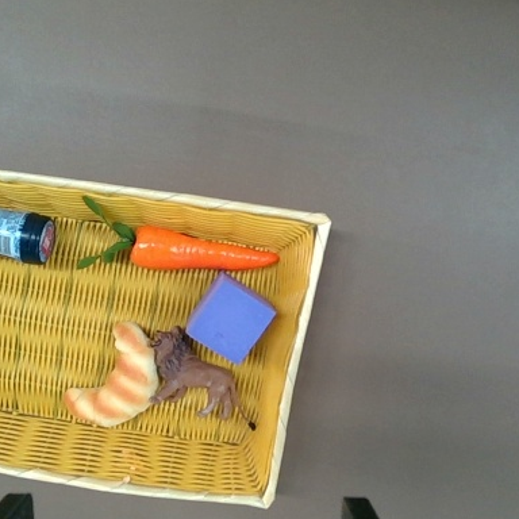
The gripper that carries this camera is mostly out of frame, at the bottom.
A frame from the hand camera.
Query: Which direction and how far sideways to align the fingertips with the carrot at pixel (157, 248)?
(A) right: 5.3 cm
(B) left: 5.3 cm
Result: (B) left: 5.3 cm
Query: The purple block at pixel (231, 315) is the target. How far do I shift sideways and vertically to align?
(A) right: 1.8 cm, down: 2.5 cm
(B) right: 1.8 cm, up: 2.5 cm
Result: (B) right: 1.8 cm, up: 2.5 cm
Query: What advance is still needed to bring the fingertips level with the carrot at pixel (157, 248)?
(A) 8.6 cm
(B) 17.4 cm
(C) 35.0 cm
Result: (C) 35.0 cm
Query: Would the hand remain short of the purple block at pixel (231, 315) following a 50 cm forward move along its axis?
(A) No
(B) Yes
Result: (A) No
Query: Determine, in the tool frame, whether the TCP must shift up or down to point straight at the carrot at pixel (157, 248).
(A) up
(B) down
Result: (A) up
